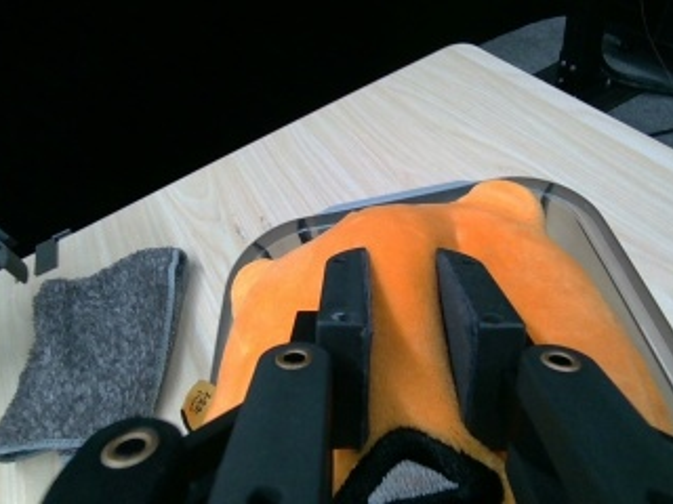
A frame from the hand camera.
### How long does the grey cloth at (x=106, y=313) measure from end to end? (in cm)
15.4 centimetres

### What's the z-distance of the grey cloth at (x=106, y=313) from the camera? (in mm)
336 millimetres

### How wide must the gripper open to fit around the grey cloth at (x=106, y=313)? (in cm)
9.4 centimetres

